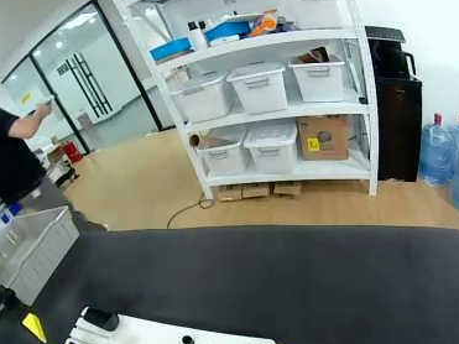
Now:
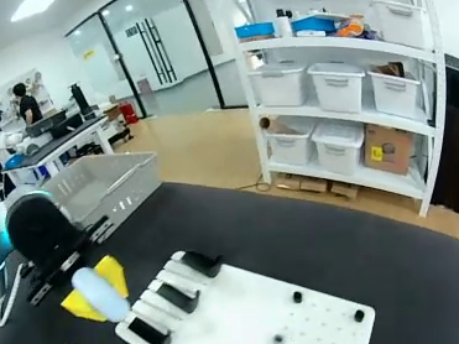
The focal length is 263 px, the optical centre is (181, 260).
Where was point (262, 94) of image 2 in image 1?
[187, 112]
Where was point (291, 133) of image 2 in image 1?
[222, 144]
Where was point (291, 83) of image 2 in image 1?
[213, 95]
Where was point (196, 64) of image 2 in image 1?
[129, 91]
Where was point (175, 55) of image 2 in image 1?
[107, 85]
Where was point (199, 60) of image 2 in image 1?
[131, 86]
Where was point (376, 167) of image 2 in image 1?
[316, 158]
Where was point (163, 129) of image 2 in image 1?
[107, 161]
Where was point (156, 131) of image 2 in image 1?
[101, 165]
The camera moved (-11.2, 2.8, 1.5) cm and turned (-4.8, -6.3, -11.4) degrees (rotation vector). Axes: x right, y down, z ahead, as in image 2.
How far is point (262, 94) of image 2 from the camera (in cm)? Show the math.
Same point in image 1: (187, 112)
Lens distortion: too large to triangulate
Depth ≈ 123.4 cm
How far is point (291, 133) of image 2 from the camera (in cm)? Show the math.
Same point in image 1: (222, 144)
Lens distortion: too large to triangulate
Depth ≈ 142.5 cm
